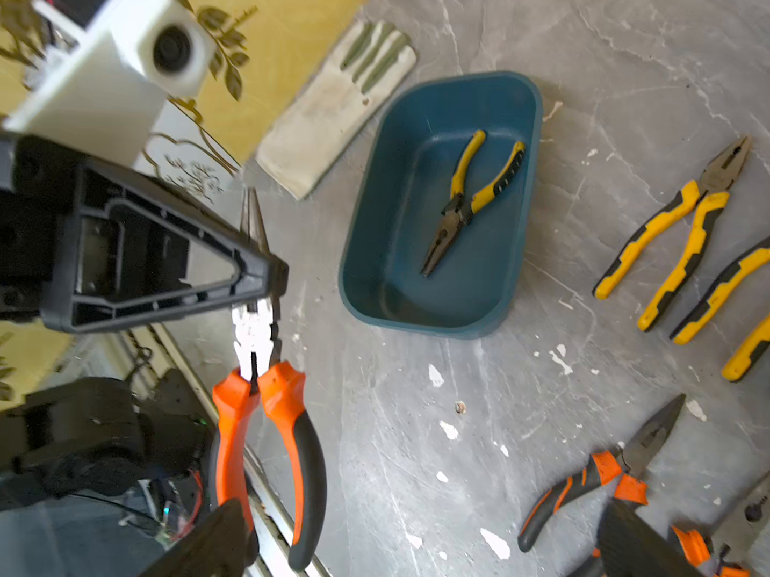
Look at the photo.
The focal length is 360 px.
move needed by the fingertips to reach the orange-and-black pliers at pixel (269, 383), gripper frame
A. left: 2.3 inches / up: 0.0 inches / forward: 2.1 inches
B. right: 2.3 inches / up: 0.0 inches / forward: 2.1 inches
A.
